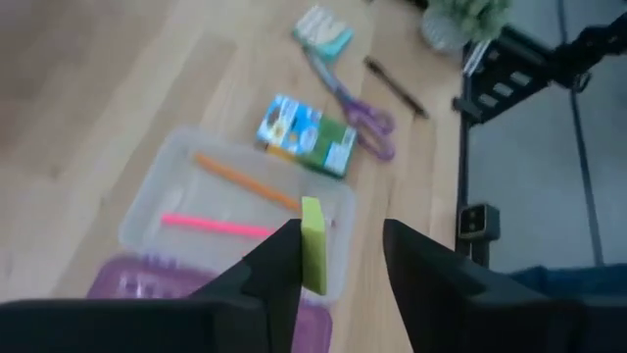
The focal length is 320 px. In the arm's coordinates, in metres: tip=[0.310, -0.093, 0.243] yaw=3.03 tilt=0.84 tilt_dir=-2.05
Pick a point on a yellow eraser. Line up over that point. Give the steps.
Yellow eraser: pixel (312, 225)
Going straight down, the gripper lands at: (235, 292)
Gap right in the image ~ -0.013 m (measured parallel to the ground, though from here the point appears right of the landing spot)
Gap up in the image ~ 0.001 m
Image right, in the arm's axes = (cos(yaw), sin(yaw)) = (cos(3.03), sin(3.03)) = (-0.994, 0.111)
Image up, in the arm's axes = (-sin(yaw), cos(yaw)) = (-0.111, -0.994)
Move = gap right * image right + gap up * image up = -0.013 * (-0.994, 0.111) + 0.001 * (-0.111, -0.994) = (0.013, -0.002) m
Target = tip + move = (0.310, -0.093) + (0.013, -0.002) = (0.323, -0.095) m
Distance to move = sqrt(0.013**2 + (-0.002)**2) = 0.013 m
Lined up before the move (within 0.02 m)? 0.013 < 0.02, so yes
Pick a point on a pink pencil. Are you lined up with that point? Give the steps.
Pink pencil: pixel (170, 219)
Going straight down, the gripper lands at: (235, 292)
Gap right in the image ~ -0.072 m
Gap up in the image ~ 0.066 m
Image right, in the arm's axes = (cos(yaw), sin(yaw)) = (cos(3.03), sin(3.03)) = (-0.994, 0.111)
Image up, in the arm's axes = (-sin(yaw), cos(yaw)) = (-0.111, -0.994)
Move = gap right * image right + gap up * image up = -0.072 * (-0.994, 0.111) + 0.066 * (-0.111, -0.994) = (0.064, -0.074) m
Target = tip + move = (0.310, -0.093) + (0.064, -0.074) = (0.374, -0.167) m
Distance to move = sqrt(0.064**2 + (-0.074)**2) = 0.098 m
Lined up (within 0.02 m)? 0.098 >= 0.02, so no
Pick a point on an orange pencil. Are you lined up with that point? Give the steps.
Orange pencil: pixel (214, 167)
Going straight down, the gripper lands at: (235, 292)
Gap right in the image ~ -0.038 m
Gap up in the image ~ 0.131 m
Image right, in the arm's axes = (cos(yaw), sin(yaw)) = (cos(3.03), sin(3.03)) = (-0.994, 0.111)
Image up, in the arm's axes = (-sin(yaw), cos(yaw)) = (-0.111, -0.994)
Move = gap right * image right + gap up * image up = -0.038 * (-0.994, 0.111) + 0.131 * (-0.111, -0.994) = (0.023, -0.134) m
Target = tip + move = (0.310, -0.093) + (0.023, -0.134) = (0.333, -0.227) m
Distance to move = sqrt(0.023**2 + (-0.134)**2) = 0.136 m
Lined up (within 0.02 m)? 0.136 >= 0.02, so no
